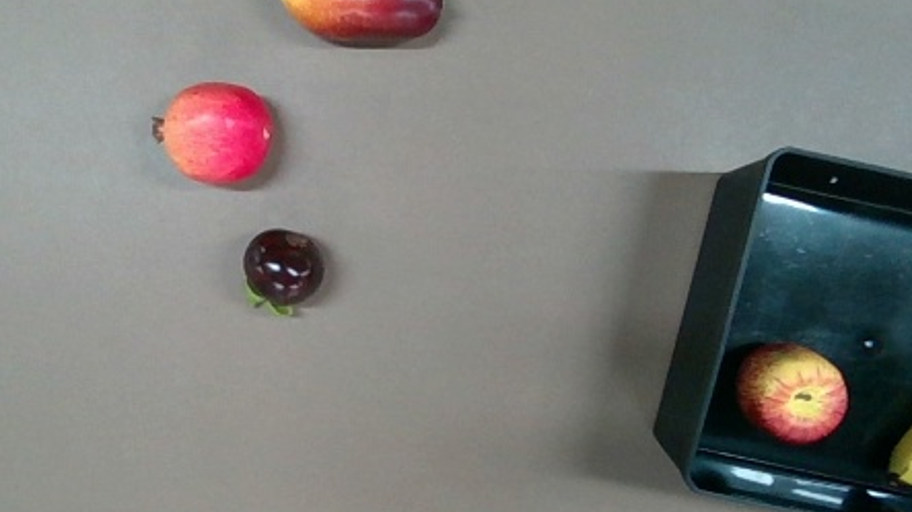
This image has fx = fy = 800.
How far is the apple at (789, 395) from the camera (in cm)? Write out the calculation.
Physical span ≈ 6.9 cm
Edges: (770, 435), (812, 350)
Apparent span = √((812 - 770)² + (435 - 350)²) = 95 px
Distance from the camera = focal length · physical span / apparent span = 800 · 6.9 / 95 = 58.1 cm
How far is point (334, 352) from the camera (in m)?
0.650
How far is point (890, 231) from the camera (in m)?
0.625
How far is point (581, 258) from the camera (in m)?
0.634
